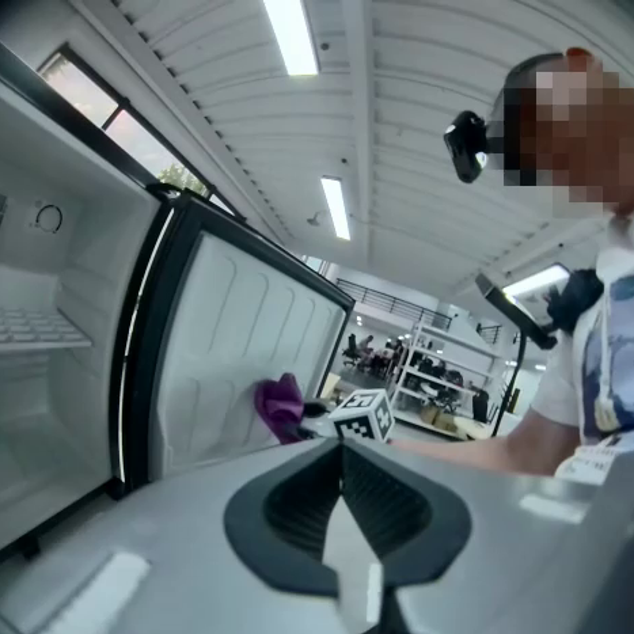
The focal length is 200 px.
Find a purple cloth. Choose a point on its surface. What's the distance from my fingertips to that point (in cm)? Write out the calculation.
Where the fingertips would meet: at (352, 435), depth ≈ 11.0 cm
Purple cloth: at (277, 402), depth ≈ 31.3 cm
Ahead = object depth − fingertip depth = 31.3 − 11.0 = 20.3 cm
Right of the fingertips ≈ -10.5 cm
Down from the fingertips ≈ 4.6 cm
Total distance = √(ahead² + right² + down²) = √(20.3² + (-10.5)² + 4.6²) = 23.3 cm
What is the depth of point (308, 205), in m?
2.660
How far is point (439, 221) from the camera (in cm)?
204.4
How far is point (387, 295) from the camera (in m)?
4.286
